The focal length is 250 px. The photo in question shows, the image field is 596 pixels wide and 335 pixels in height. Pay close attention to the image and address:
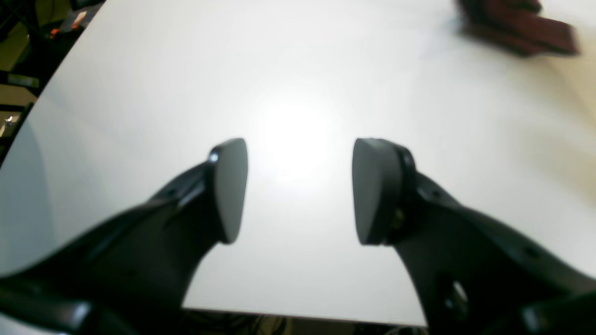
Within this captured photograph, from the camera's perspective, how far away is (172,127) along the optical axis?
29.4 centimetres

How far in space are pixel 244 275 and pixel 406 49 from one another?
0.311m

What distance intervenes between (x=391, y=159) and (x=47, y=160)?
0.390 m

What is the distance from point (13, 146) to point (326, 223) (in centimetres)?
40.3

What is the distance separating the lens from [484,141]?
0.791 ft

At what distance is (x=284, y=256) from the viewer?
0.213m

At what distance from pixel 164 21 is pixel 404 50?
0.375m

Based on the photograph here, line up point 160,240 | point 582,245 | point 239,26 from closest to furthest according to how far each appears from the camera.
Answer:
point 160,240
point 582,245
point 239,26

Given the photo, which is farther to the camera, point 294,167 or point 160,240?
point 294,167

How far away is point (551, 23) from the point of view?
271mm

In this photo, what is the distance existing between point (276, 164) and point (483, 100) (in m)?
0.226

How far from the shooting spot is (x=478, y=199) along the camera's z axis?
216mm

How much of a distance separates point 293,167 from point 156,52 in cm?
29.2

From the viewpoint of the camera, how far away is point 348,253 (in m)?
0.208

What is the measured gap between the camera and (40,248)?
24.0 centimetres

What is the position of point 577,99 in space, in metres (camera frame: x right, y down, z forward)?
(0.277, -0.071, 0.250)

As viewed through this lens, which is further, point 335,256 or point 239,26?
point 239,26

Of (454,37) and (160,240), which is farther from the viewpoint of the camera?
(454,37)

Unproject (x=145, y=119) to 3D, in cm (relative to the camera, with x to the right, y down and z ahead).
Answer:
(-19.2, -6.1, 30.6)

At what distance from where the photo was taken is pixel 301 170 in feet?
0.816

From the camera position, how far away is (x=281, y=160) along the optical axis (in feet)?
0.844

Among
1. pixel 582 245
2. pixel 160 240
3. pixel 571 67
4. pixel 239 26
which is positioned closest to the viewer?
pixel 160 240

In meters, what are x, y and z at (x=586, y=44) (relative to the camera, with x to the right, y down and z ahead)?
(0.327, -0.145, 0.282)
